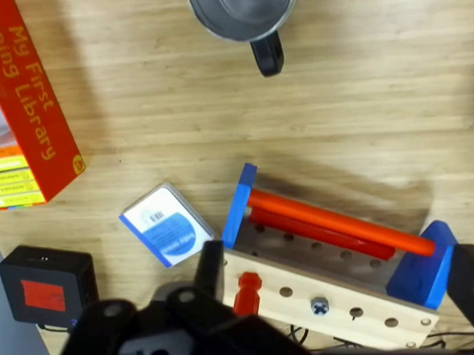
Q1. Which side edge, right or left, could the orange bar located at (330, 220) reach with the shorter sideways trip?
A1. right

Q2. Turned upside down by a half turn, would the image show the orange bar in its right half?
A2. no

